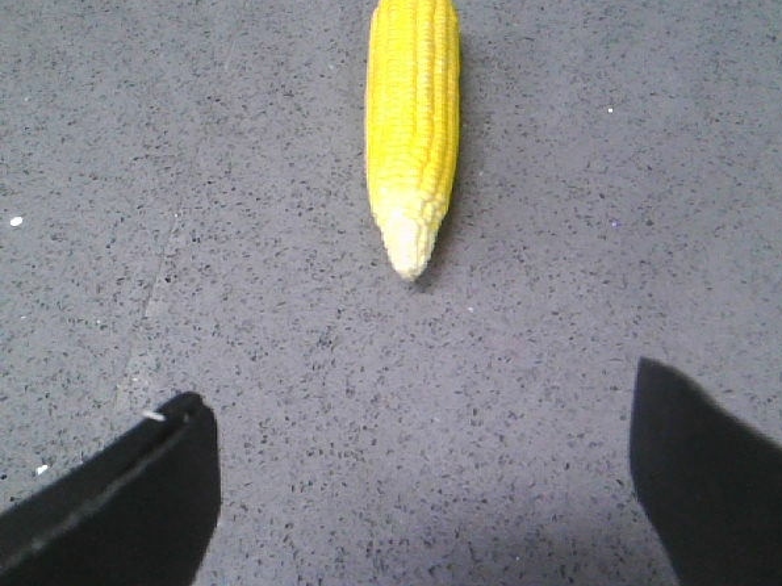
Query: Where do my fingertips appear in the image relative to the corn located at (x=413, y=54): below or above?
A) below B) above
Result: A
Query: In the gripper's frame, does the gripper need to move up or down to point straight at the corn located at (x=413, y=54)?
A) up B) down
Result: A
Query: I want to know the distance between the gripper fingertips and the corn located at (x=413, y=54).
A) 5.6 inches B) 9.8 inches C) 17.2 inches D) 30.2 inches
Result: B
